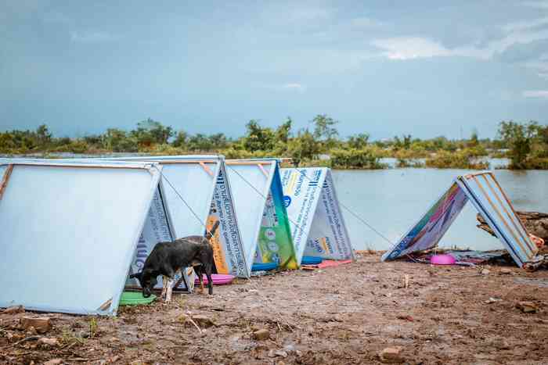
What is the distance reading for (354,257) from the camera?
10.6 meters

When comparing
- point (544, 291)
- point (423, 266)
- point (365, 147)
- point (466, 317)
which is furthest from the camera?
point (365, 147)

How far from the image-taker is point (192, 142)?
4600 cm

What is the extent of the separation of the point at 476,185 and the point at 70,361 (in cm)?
711

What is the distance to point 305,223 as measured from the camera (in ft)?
32.8

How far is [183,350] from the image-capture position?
15.9ft

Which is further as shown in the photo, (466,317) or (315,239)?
(315,239)

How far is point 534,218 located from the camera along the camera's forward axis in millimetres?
11352

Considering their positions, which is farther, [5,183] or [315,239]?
[315,239]

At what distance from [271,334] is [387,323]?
1331 mm

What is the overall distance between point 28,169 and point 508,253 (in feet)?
24.8

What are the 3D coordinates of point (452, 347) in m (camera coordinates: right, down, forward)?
(1.53, 1.42, 5.19)

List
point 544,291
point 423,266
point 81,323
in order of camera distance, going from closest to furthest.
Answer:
point 81,323
point 544,291
point 423,266

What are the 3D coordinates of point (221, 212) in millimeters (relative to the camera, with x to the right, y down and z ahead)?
(-717, 410, 8320)

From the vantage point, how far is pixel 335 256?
35.1ft

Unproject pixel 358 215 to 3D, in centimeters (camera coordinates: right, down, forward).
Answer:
(272, 105, 1936)

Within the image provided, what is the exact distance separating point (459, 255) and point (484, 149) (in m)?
49.8

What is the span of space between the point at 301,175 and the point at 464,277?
3.25 m

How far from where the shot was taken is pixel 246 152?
36.9 metres

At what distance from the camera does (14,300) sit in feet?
18.7

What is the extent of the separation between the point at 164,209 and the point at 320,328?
88.3 inches

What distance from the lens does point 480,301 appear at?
7.08m
